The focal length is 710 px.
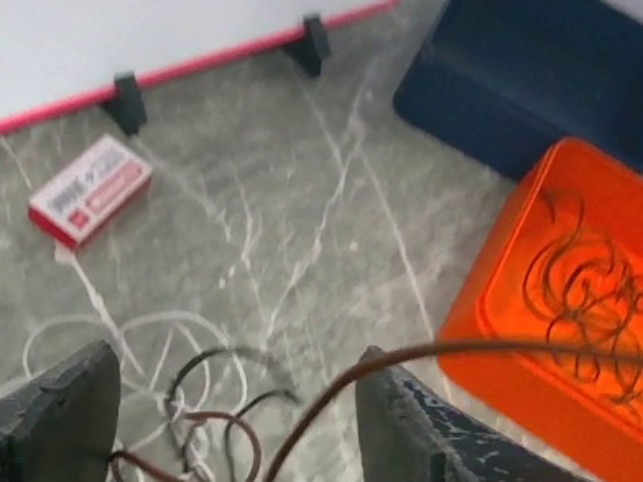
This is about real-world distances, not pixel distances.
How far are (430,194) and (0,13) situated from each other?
29.7 cm

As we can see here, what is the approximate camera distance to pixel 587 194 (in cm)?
51.7

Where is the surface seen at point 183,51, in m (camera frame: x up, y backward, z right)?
(0.122, -0.460, -0.090)

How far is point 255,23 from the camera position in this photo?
1.602 feet

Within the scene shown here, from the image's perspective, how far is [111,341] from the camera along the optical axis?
0.370 meters

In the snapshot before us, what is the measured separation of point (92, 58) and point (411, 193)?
228mm

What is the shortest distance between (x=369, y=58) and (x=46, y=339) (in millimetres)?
338

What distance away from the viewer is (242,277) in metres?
0.419

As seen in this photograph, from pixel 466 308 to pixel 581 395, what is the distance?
76 mm

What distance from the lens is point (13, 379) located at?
0.342 meters

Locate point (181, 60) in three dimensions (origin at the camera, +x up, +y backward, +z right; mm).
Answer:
(117, -460, -91)

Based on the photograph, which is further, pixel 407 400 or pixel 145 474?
pixel 145 474

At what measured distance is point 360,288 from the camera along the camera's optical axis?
1.453 ft

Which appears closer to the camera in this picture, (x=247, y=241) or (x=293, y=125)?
(x=247, y=241)

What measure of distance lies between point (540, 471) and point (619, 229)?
1.564 ft

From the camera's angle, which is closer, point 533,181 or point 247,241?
point 247,241

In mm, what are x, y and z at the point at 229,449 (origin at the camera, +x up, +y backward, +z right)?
(-108, -359, -48)

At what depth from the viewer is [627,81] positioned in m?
0.635

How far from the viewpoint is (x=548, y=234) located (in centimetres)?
51.7

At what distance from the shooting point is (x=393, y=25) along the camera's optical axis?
0.603 metres

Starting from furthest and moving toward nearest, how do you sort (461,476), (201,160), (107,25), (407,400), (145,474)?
(201,160) → (107,25) → (145,474) → (407,400) → (461,476)

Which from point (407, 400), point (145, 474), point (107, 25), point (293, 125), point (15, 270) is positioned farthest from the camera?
point (293, 125)

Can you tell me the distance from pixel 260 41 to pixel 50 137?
0.517 feet
